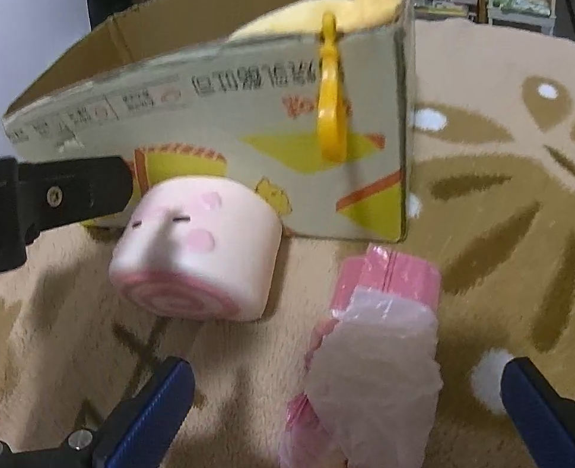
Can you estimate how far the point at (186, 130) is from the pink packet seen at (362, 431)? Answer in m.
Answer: 0.135m
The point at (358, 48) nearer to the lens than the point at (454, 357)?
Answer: yes
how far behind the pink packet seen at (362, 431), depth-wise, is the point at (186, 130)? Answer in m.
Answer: 0.045m
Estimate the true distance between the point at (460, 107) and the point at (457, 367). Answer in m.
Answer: 0.196m
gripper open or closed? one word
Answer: Open
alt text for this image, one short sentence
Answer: A wrist-camera view of a pink and white squishy-looking toy and a pink item with a whitish covering in front of an open box on a patterned brown surface.
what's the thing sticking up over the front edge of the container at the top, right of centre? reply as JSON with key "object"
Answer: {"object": "yellow clip or hook"}
